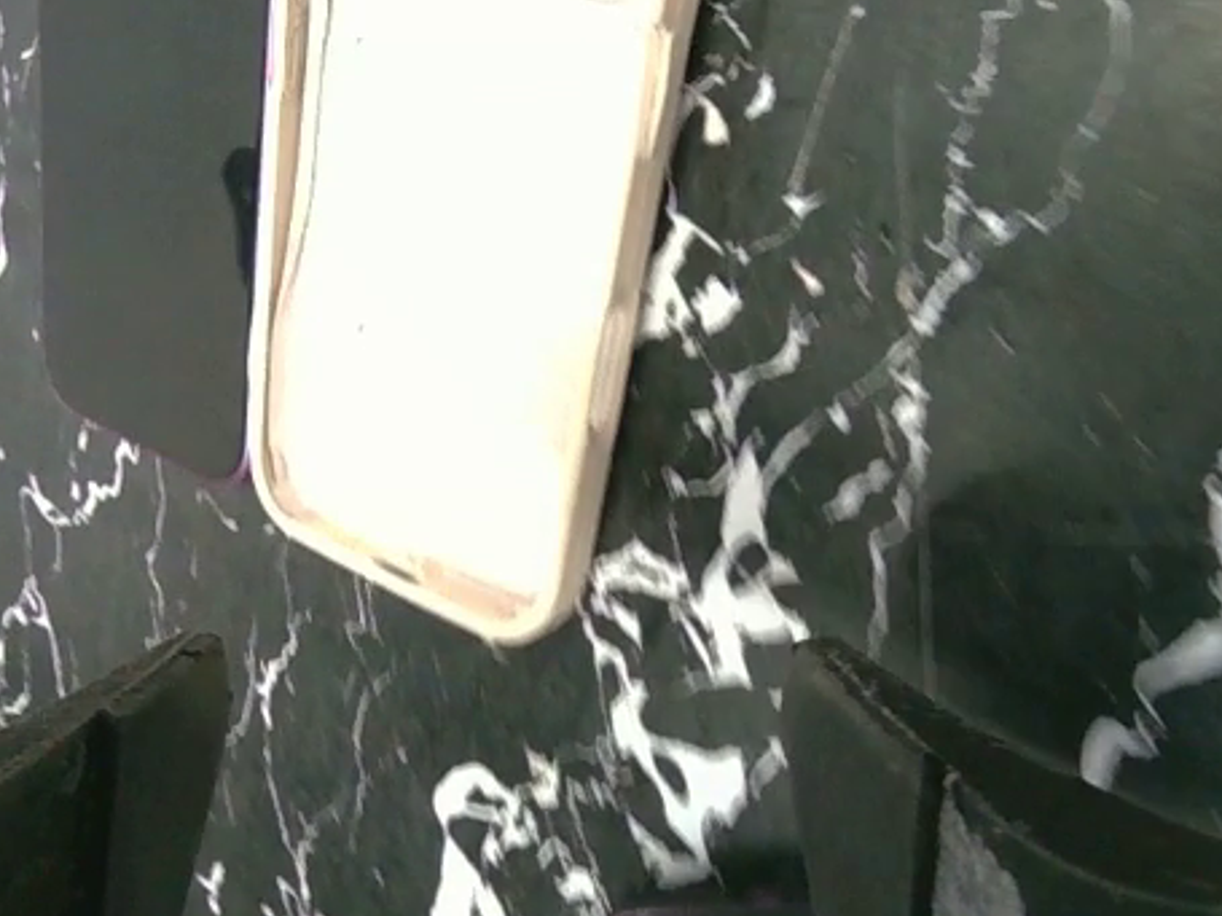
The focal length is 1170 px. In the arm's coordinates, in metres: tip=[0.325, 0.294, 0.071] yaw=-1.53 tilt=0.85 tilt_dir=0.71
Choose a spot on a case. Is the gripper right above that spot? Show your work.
Case: at (465, 245)
Spot straight below the gripper: (698, 564)
Offset right in the picture ≈ -0.043 m
Offset up in the picture ≈ 0.051 m
Picture right, in the arm's axes = (cos(yaw), sin(yaw)) = (cos(-1.53), sin(-1.53)) = (0.041, -0.999)
Picture up, in the arm's axes = (-sin(yaw), cos(yaw)) = (0.999, 0.041)
Move = offset right * picture right + offset up * picture up = -0.043 * (0.041, -0.999) + 0.051 * (0.999, 0.041) = (0.049, 0.045) m
Goal = tip + move = (0.325, 0.294) + (0.049, 0.045) = (0.374, 0.339) m
Distance to move = sqrt(0.049^2 + 0.045^2) = 0.067 m
Lined up (within 0.02 m)? 0.067 >= 0.02, so no
